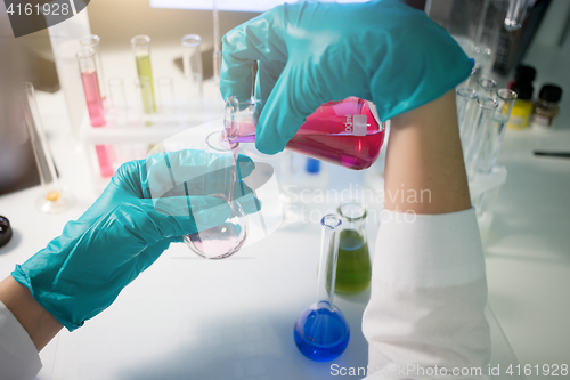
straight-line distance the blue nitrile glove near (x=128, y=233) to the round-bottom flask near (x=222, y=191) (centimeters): 9
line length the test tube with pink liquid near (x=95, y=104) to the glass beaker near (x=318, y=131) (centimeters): 27
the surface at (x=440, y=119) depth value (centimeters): 46
